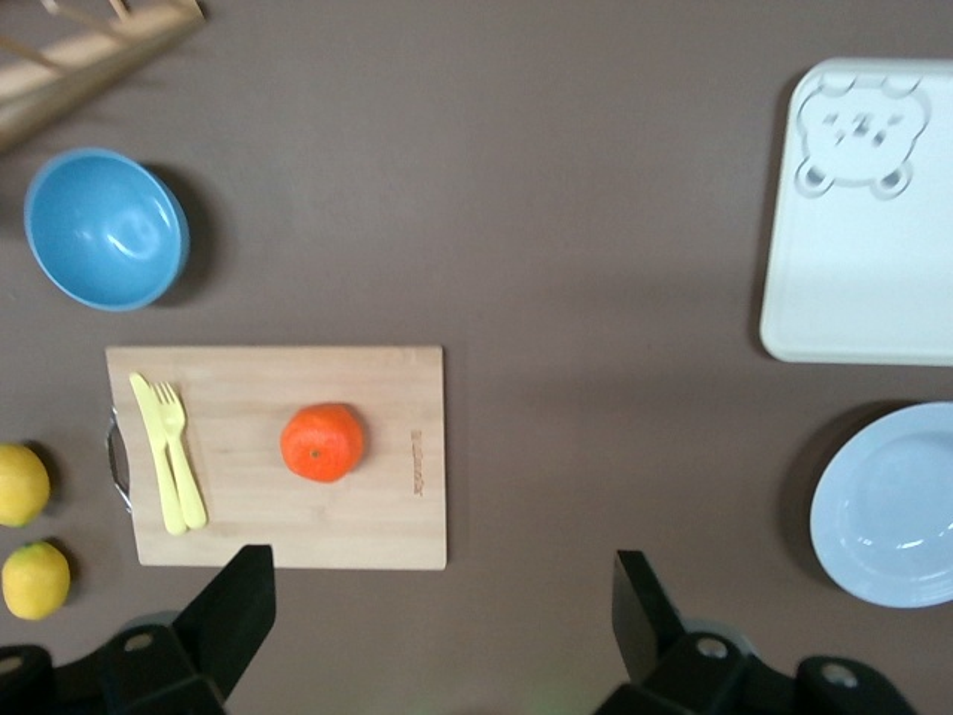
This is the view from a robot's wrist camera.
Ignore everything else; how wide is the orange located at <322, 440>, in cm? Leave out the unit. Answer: 7.5
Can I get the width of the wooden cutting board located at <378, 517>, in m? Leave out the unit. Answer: 0.324
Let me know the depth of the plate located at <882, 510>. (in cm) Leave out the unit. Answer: 59.3
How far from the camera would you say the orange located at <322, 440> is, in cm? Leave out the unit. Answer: 51.8
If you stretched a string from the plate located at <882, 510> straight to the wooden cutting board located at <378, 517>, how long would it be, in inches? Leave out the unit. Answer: 20.6
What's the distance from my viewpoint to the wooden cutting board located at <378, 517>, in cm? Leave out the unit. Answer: 59.8
